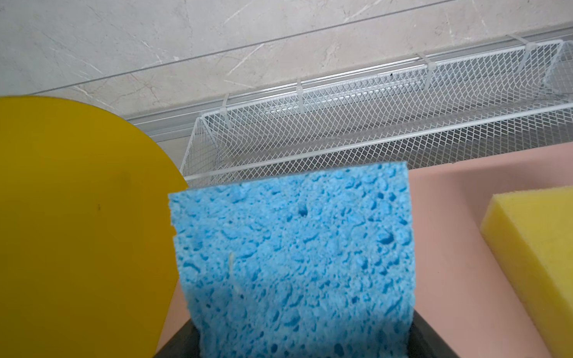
<question>Farther one, the surface at 258,44 or the surface at 561,202?</question>
<answer>The surface at 258,44, by depth.</answer>
<question>What distance is there between the surface at 139,179 and the surface at 561,202?</question>
<answer>roughly 22.7 centimeters</answer>
<question>Who's closer to the camera, the surface at 243,75 or the surface at 139,179?</question>
<answer>Going with the surface at 139,179.</answer>
<question>Depth estimate for the surface at 432,273, please.</question>
<answer>The surface at 432,273 sits about 14.0 centimeters away.</answer>
<question>Is the surface at 363,43 located more distant from the camera compared to the surface at 480,347? Yes or no?</question>
<answer>yes</answer>
<question>Straight-line distance, the surface at 480,347 to the surface at 363,43?</question>
<answer>Around 27.1 centimeters.</answer>
